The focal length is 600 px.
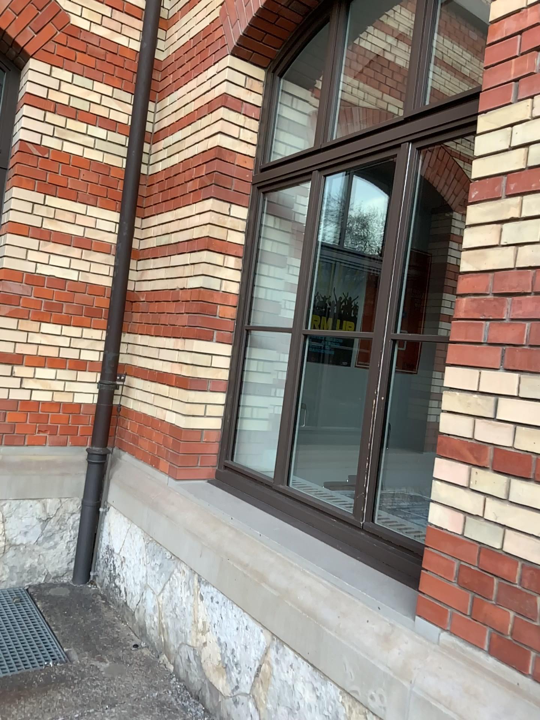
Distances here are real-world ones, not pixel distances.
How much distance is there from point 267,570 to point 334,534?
0.32m

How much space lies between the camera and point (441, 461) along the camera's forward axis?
1.83 metres

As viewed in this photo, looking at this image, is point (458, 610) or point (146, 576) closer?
point (458, 610)

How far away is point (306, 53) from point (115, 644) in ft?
10.9

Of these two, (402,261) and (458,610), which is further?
(402,261)

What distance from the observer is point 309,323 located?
112 inches

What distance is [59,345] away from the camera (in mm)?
3779

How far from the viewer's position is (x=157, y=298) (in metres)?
3.68

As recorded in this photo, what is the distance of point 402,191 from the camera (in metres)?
2.44

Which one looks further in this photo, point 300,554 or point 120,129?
point 120,129

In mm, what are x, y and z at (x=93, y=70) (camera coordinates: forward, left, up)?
(3781, 1113, 1780)

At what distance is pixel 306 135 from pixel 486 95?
188 centimetres

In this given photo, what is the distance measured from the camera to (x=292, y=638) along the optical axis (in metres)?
2.17

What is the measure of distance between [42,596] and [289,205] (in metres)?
2.69

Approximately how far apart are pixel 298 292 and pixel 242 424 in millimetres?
987

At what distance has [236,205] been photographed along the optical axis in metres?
3.32

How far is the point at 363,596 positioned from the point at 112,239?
279 centimetres

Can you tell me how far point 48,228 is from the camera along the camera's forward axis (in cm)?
372

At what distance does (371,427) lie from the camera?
243 cm

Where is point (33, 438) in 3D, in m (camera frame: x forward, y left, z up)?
(3.73, 1.47, -0.54)

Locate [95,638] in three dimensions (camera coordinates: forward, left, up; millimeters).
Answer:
(3061, 886, -1464)

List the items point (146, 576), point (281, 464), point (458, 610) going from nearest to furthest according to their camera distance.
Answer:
point (458, 610) → point (281, 464) → point (146, 576)

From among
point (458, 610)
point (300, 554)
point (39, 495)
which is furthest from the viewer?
point (39, 495)
